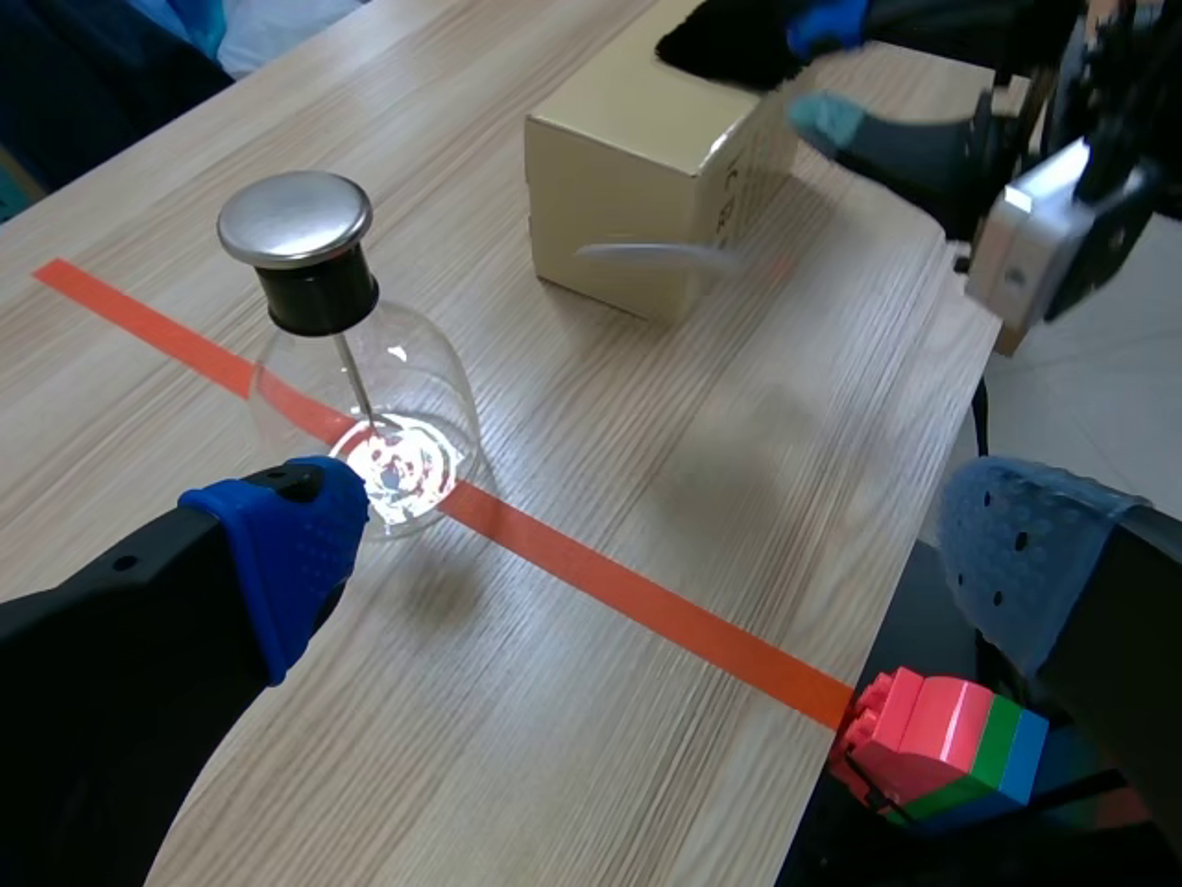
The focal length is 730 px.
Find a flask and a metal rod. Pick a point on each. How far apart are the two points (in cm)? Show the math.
Flask: at (359, 379), depth: about 28.3 cm
Metal rod: at (342, 346), depth: about 27.4 cm
Difference in the image plane: about 1.2 cm
Depth difference = 28.3 - 27.4 = 0.9 cm
Distance = sqrt(difference in the image plane^2 + depth difference^2) = sqrt(1.2^2 + 0.9^2) = 1.5 cm
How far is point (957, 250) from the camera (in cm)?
45.1
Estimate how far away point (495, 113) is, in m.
0.543
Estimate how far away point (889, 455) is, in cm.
36.7
